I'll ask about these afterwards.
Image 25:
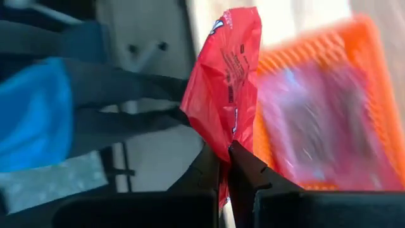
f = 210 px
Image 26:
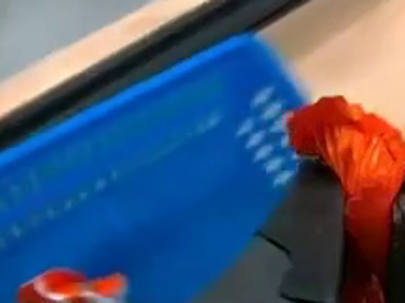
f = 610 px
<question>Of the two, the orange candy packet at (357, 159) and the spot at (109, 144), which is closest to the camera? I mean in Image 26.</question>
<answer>the orange candy packet at (357, 159)</answer>
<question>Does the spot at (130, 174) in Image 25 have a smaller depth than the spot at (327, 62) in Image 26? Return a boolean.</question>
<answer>false</answer>
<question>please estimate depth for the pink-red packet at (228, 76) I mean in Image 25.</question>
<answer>8.5cm</answer>
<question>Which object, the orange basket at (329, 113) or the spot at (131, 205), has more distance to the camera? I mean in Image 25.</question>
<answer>the orange basket at (329, 113)</answer>
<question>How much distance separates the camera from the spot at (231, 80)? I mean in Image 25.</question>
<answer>8.7cm</answer>
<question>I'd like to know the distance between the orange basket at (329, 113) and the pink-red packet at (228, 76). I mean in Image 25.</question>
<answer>16.1cm</answer>
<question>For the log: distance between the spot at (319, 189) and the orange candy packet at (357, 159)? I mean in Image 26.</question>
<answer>1.0cm</answer>
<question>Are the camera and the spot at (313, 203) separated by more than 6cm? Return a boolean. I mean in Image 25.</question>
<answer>false</answer>
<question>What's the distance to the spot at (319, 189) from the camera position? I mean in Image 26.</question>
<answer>8.9cm</answer>
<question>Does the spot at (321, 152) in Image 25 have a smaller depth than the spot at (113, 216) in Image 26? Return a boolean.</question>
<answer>true</answer>
